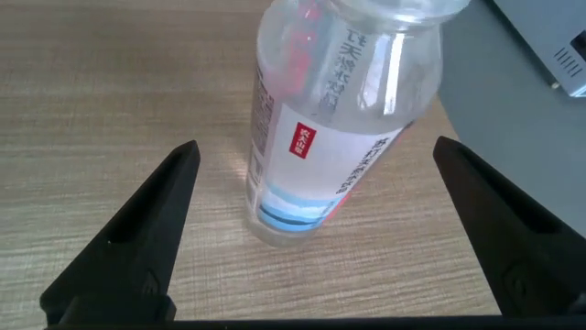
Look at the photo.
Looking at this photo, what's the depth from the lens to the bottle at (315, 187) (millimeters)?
It's roughly 114 millimeters from the lens.
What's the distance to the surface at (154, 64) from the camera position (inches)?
Looks like 9.4 inches.
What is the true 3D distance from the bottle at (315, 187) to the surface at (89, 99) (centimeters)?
Roughly 19.3 centimeters in a straight line.
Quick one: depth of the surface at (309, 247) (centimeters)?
It's about 18.8 centimeters away.
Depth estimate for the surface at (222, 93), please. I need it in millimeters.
Maybe 235 millimeters.
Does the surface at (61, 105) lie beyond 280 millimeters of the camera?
No
